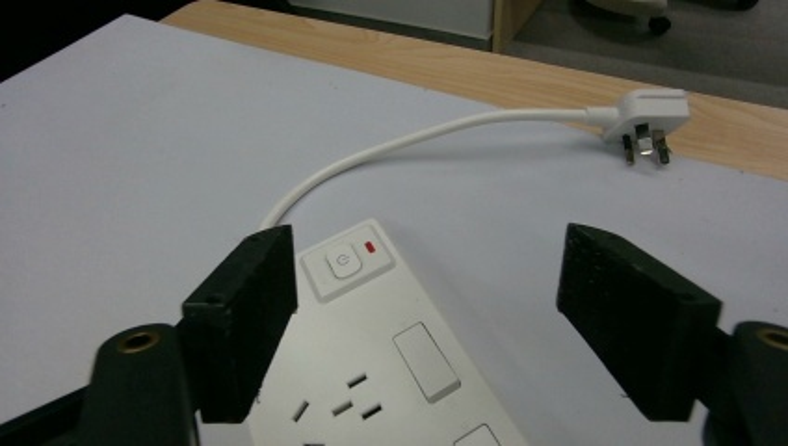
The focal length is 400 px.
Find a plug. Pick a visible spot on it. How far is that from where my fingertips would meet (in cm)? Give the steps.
Where the fingertips would meet: pixel (424, 253), depth ≈ 11.2 cm
Plug: pixel (653, 108), depth ≈ 21.6 cm
Ahead = object depth - fingertip depth = 21.6 - 11.2 = 10.4 cm
Right of the fingertips ≈ 13.2 cm
Down from the fingertips ≈ -7.1 cm
Distance = √(ahead² + right² + down²) = √(10.4² + 13.2² + (-7.1)²) = 18.2 cm
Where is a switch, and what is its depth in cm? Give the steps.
Position in the image: (435, 378)
Opposite edges: (407, 331), (445, 394)
Size in pixels = √((445 - 407)² + (394 - 331)²) = 74 px
Real size ≈ 2.8 cm
Distance from the camera = focal length · real size / size in pixels = 400 · 2.8 / 74 = 15.1 cm
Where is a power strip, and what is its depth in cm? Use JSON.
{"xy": [376, 381], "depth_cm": 15.2}
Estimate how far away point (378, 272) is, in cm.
18.0
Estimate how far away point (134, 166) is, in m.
0.293
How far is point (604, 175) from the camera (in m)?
0.232
